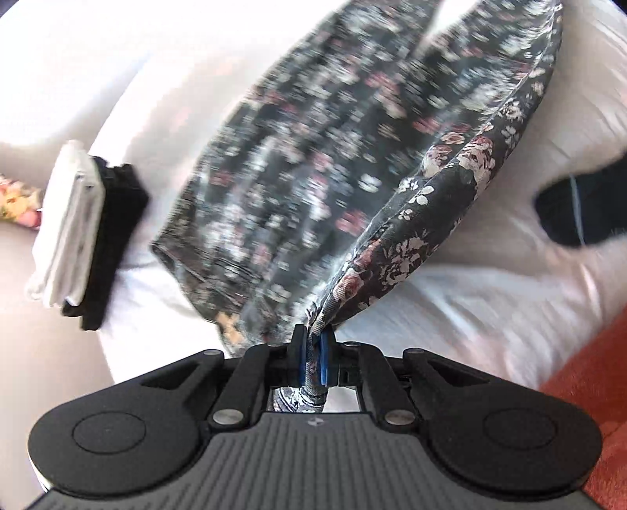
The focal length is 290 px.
Q1. what depth is pixel (x=272, y=174) at
Use meters.
A1. Roughly 0.314 meters.

Q2. Order pixel (x=118, y=149) and pixel (x=504, y=288) by distance to the camera: which is closest?
A2. Pixel (x=504, y=288).

Q3. What margin of depth does pixel (x=269, y=152) have over pixel (x=240, y=382), in meters?
A3. Roughly 0.253 meters.

